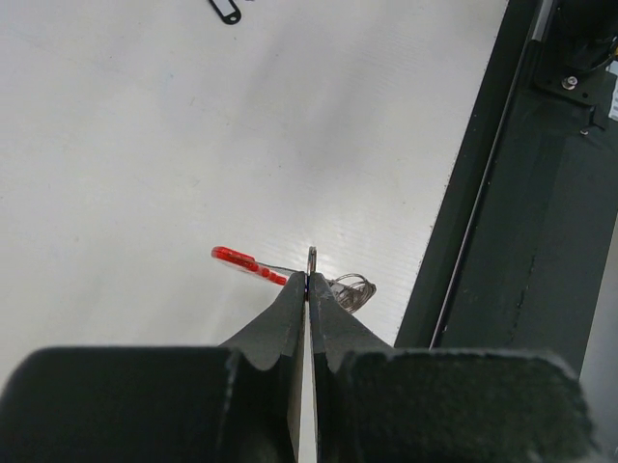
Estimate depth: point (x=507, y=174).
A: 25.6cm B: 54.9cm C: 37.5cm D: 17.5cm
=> C
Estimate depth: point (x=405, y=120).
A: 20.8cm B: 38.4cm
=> B
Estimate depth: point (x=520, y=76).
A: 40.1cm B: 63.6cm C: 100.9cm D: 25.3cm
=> A
